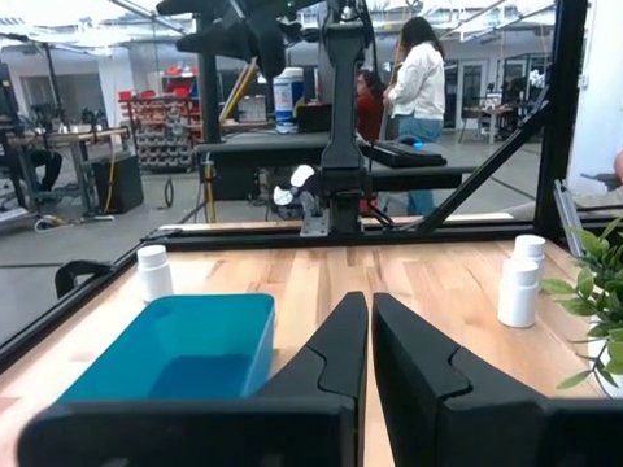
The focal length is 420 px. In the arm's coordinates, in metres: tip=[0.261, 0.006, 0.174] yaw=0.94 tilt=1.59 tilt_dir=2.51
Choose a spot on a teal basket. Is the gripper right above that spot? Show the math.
Teal basket: at (190, 352)
Where the gripper would land: below the picture
Error right in the picture: about -0.173 m
Error up in the picture: about 0.300 m
Picture right, in the arm's axes = (cos(yaw), sin(yaw)) = (cos(0.94), sin(0.94)) = (0.590, 0.808)
Picture up, in the arm's axes = (-sin(yaw), cos(yaw)) = (-0.808, 0.590)
Move = error right * picture right + error up * picture up = -0.173 * (0.590, 0.808) + 0.300 * (-0.808, 0.590) = (-0.344, 0.037) m
New position = tip + move = (0.261, 0.006) + (-0.344, 0.037) = (-0.083, 0.043) m
Distance to move = sqrt((-0.344)^2 + 0.037^2) = 0.346 m
Lined up (within 0.02 m)? 0.346 >= 0.02, so no
